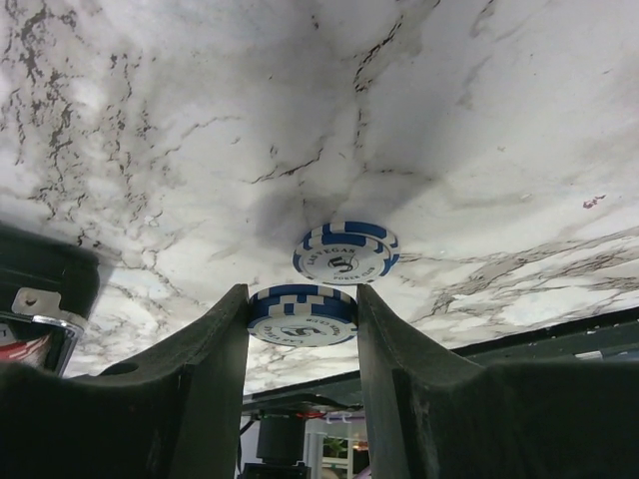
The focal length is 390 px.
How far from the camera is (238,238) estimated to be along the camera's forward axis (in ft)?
0.520

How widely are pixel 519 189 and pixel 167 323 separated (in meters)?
0.225

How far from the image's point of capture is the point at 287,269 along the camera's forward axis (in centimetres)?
18.1

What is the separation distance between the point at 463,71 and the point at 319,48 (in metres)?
0.033

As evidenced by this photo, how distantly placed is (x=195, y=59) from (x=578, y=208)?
0.126 meters

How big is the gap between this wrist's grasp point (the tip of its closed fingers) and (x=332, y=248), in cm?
2.0

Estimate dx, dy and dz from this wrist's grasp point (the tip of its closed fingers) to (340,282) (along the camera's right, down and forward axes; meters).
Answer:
(0.014, -0.001, 0.027)

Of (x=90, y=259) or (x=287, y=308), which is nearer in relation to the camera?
(x=287, y=308)

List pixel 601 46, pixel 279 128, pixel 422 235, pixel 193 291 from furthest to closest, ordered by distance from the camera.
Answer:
pixel 193 291, pixel 422 235, pixel 279 128, pixel 601 46

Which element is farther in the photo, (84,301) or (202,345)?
(84,301)

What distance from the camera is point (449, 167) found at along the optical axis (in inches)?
4.59

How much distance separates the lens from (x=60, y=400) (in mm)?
32

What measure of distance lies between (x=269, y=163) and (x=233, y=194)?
0.022 meters

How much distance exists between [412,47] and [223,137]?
0.184 feet

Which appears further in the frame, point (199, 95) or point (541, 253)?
point (541, 253)

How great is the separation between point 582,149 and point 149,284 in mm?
196

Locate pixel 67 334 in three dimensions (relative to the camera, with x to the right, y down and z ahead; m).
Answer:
(-0.111, 0.040, 0.168)

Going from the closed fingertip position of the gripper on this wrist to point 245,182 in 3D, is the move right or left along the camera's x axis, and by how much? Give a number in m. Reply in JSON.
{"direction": "left", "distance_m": 0.019}

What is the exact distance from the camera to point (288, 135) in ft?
0.358

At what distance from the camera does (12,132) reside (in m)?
0.113

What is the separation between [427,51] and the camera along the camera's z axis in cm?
8.5

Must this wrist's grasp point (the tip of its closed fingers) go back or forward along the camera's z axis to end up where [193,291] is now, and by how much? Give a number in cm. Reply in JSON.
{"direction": "forward", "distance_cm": 6.1}

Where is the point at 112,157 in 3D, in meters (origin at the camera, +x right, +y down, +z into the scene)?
(-0.065, -0.026, 0.120)

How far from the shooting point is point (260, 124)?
0.106 meters

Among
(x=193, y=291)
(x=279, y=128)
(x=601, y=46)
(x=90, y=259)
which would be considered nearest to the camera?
(x=601, y=46)

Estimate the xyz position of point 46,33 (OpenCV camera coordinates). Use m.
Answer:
(-0.061, -0.046, 0.086)

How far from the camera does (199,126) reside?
108mm
